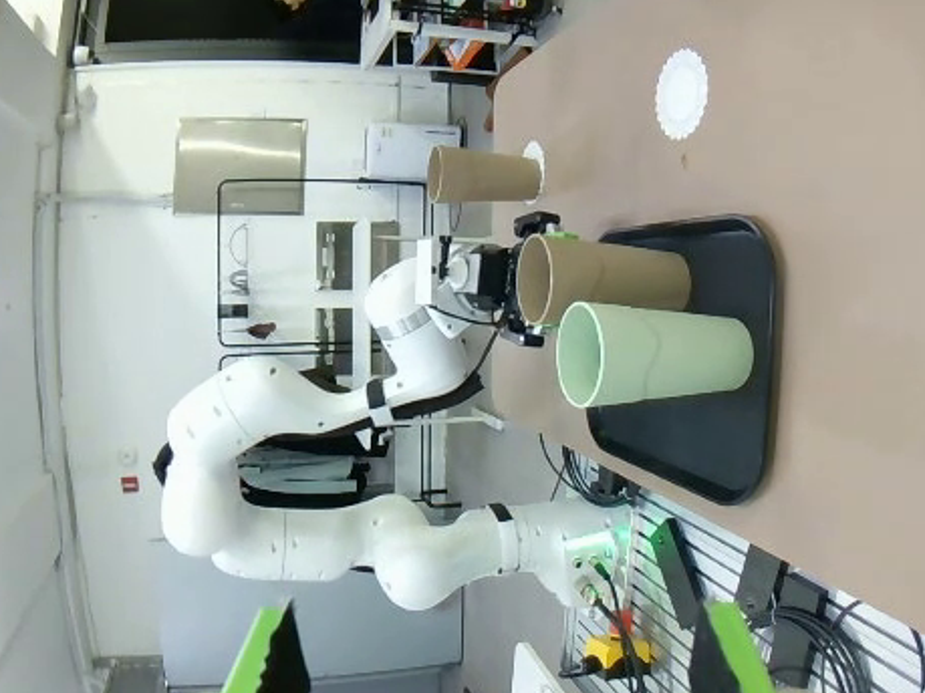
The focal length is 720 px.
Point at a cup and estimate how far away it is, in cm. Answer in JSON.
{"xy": [621, 353], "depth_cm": 55.0}
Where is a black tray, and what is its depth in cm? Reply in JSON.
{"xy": [698, 442], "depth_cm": 69.2}
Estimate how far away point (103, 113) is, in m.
3.896
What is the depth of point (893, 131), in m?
0.420
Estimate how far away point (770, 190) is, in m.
0.561
